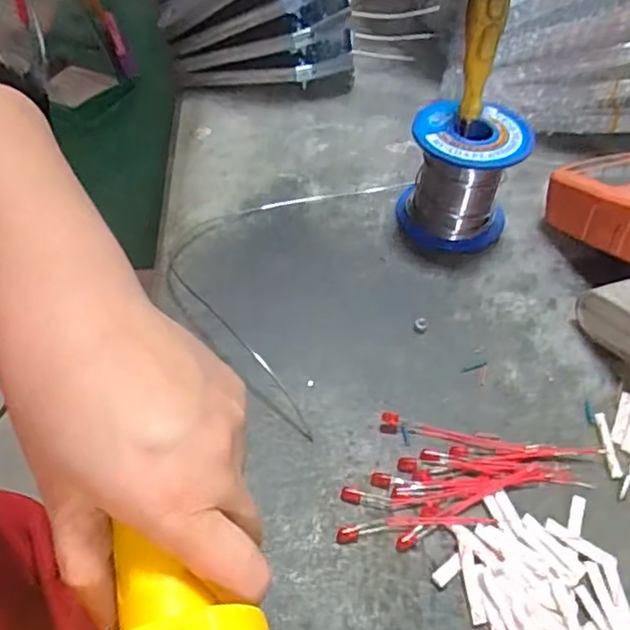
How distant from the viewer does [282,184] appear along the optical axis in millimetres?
398

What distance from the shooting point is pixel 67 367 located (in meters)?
0.19

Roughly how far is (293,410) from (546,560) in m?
0.12

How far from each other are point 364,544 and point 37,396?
0.459 feet

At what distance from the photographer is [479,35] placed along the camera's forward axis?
0.32 meters

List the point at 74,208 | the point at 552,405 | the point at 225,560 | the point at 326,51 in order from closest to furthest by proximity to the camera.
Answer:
the point at 225,560, the point at 74,208, the point at 552,405, the point at 326,51

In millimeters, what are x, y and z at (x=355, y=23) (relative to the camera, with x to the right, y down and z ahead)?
(28, -213, 453)

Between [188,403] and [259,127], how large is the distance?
0.28 m

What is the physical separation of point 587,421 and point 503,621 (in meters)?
0.10

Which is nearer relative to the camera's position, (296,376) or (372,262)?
(296,376)

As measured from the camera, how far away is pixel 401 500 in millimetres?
264

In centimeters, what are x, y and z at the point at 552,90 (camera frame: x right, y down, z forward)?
(15.6, -14.9, 42.1)

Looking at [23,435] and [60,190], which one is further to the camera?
[60,190]

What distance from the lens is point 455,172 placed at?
0.34m

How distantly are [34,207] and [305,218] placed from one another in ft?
0.62

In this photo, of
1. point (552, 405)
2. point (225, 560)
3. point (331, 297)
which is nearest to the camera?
point (225, 560)

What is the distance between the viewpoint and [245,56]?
450mm

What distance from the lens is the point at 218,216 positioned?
37.8 centimetres

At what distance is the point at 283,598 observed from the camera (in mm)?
238

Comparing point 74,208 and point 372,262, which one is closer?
point 74,208

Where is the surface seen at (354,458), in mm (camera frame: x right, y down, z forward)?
(17, 64, 277)

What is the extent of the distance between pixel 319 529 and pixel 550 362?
14.7 cm

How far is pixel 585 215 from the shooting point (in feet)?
1.14
